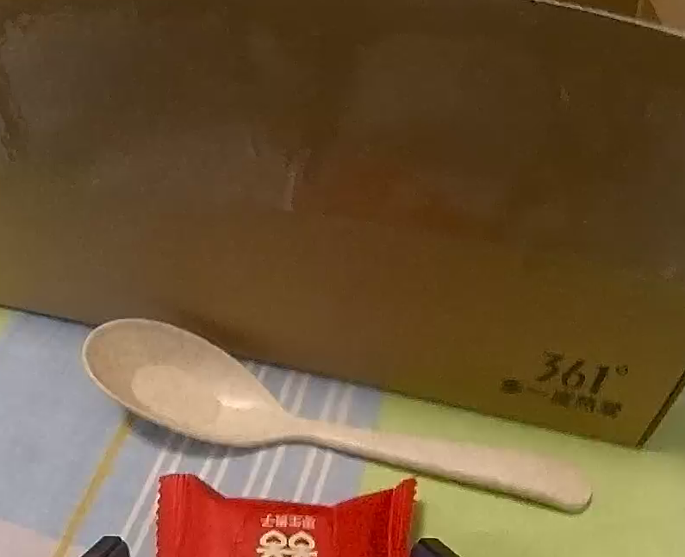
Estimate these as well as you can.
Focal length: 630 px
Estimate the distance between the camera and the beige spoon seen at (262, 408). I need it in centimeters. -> approx. 18.9cm
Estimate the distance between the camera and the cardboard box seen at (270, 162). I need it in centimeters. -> approx. 14.5cm
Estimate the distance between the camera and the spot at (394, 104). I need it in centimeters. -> approx. 12.7cm
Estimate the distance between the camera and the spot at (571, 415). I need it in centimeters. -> approx. 17.8cm
